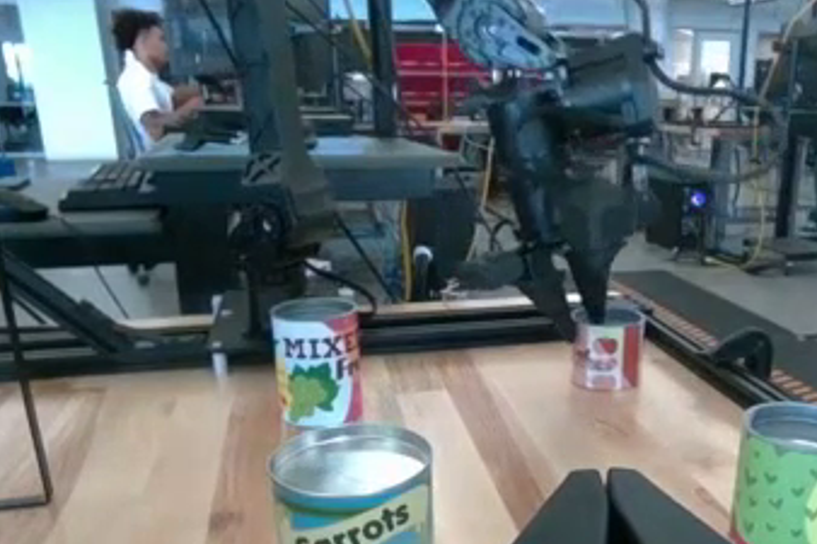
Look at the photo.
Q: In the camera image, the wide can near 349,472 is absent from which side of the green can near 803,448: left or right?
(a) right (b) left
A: a
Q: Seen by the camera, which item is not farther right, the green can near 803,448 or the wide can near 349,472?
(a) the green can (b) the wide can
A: b
